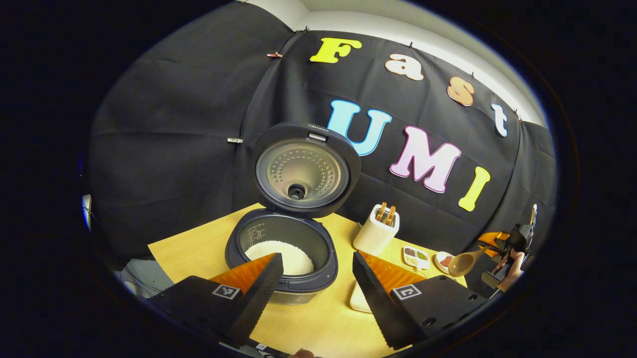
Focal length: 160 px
Question: Judging from the image, how far is the surface at (331, 199) from the surface at (398, 77)?
Answer: Roughly 86.9 cm.

Question: Tell me how far into the scene the surface at (265, 274) sits, measured from the camera.
Answer: Roughly 9.4 cm.

Question: The surface at (267, 268) is how far from the camera?
Answer: Roughly 10.4 cm.

Question: Is the surface at (327, 114) less than 200 cm from the camera? Answer yes or no.
Answer: Yes.

Question: What is the direct line distance between the surface at (363, 91) and the surface at (327, 114)?
Answer: Roughly 25.5 cm.

